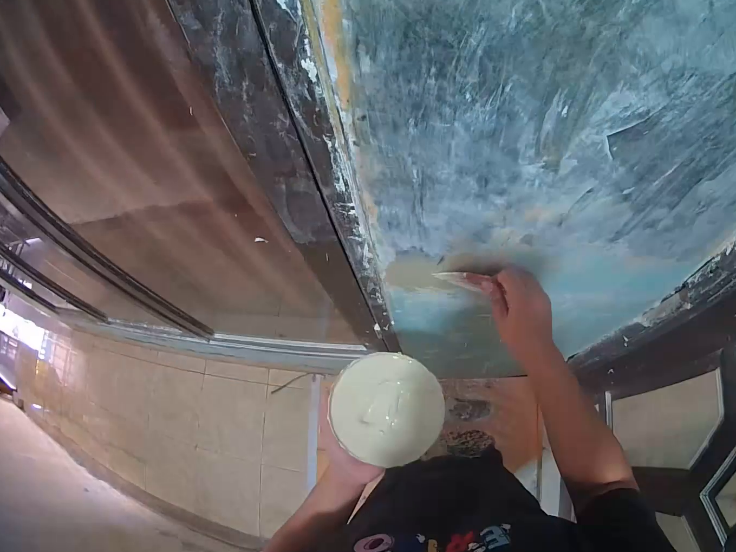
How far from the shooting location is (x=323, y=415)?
0.406 m

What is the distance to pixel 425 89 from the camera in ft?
0.725

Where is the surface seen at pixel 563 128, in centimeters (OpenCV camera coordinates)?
(16.0, -12.6, 22.4)

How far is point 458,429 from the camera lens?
126.0 centimetres

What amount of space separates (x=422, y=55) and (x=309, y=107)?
0.342 feet

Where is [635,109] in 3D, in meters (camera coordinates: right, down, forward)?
(0.214, -0.140, 0.181)

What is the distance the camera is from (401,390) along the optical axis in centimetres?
41.9

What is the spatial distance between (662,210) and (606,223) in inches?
3.18

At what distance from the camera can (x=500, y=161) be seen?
0.905ft

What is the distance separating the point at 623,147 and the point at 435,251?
27.0cm

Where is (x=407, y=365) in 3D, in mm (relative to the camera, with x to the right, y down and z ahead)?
(51, 118, 427)

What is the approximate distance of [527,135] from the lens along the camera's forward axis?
0.242 meters

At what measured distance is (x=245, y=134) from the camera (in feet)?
0.952

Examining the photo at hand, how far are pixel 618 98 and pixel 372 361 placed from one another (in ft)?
1.355

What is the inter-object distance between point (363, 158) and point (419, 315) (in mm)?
421

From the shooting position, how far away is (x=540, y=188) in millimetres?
297

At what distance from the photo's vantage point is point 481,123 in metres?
0.241
